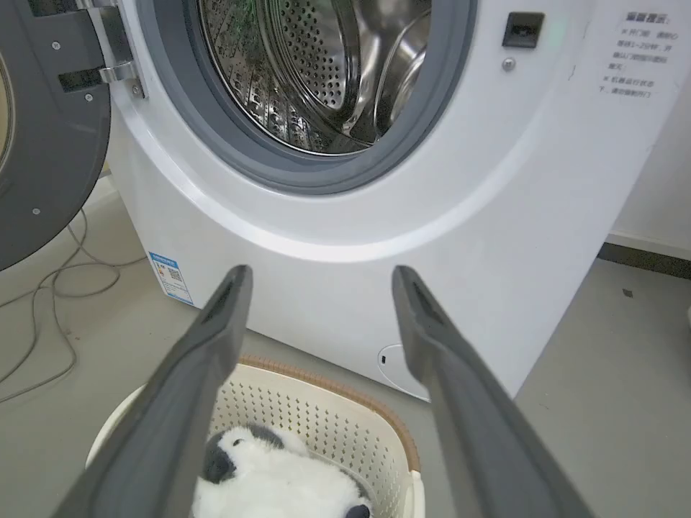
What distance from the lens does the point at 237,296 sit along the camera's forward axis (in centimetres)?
9.3

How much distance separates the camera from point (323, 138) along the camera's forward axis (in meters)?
0.733

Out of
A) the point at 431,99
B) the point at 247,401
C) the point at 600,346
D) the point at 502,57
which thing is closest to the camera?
the point at 502,57

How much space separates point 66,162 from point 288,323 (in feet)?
1.162

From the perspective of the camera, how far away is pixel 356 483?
1.163 ft

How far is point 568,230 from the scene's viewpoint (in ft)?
0.959

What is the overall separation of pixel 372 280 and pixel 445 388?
13.29 inches

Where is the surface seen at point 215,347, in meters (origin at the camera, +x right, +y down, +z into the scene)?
(-0.030, 0.020, 0.079)

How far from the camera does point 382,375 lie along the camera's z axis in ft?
1.697

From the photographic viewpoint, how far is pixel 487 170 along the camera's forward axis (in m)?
0.305

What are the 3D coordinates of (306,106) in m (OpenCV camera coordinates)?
(-0.080, -0.321, 0.737)

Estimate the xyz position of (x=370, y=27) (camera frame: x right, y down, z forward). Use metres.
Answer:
(0.044, -0.401, 0.608)

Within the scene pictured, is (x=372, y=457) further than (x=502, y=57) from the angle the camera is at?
Yes

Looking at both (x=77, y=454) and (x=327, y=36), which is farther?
(x=327, y=36)

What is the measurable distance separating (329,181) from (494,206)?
6.45 inches

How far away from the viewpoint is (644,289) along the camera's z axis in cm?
73.6

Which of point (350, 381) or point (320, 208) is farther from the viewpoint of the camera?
point (350, 381)

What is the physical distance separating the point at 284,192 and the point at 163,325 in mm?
418

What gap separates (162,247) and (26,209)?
0.204 m

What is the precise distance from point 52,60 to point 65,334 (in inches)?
20.62

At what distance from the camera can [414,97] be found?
29.7 centimetres

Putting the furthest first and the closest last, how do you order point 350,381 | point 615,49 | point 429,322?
1. point 350,381
2. point 615,49
3. point 429,322

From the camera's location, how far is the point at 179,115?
0.410 m
